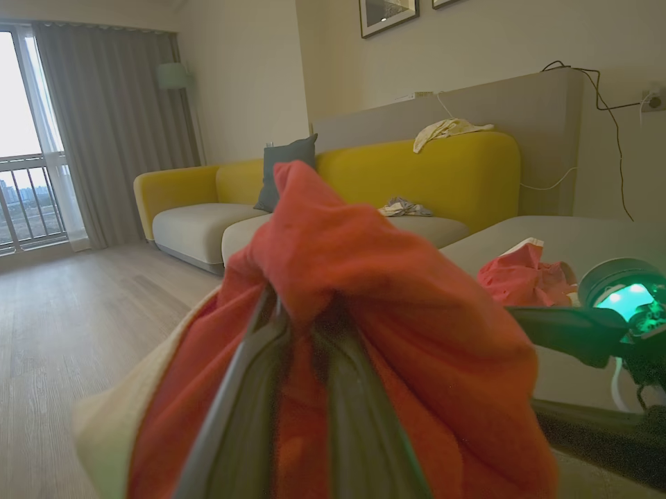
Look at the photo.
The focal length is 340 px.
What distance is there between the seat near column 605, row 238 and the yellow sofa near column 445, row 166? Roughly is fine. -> 0.6 m
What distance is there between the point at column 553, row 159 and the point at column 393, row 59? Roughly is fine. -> 1.2 m
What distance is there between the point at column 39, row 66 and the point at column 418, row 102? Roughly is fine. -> 3.2 m
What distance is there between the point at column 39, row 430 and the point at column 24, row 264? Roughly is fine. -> 2.5 m
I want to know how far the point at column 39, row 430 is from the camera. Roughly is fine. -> 0.9 m
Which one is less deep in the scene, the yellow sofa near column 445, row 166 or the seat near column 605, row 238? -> the seat
